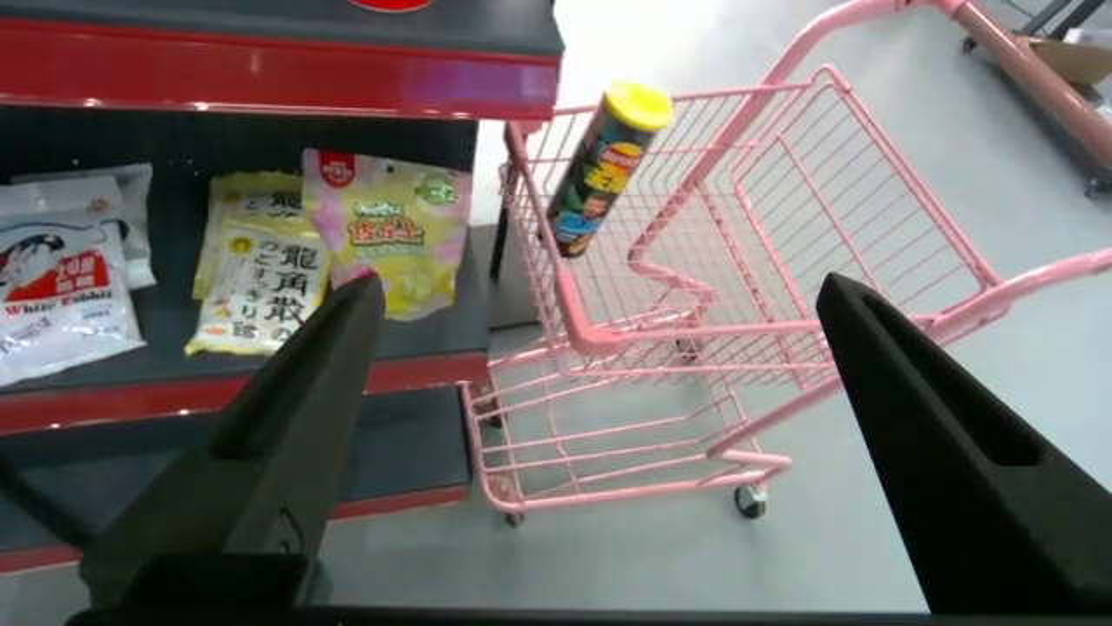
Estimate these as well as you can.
Operator: What does the yellow lid @ <640, 106> measure across?
Robot: I'd put it at 62 mm.
Operator: distance from the yellow lid @ <640, 106> to the cart @ <782, 226>?
Robot: Best guess: 1344 mm.
Operator: Which object, the cart @ <782, 226> or the yellow lid @ <640, 106>, has more distance to the camera?
Robot: That would be the cart.
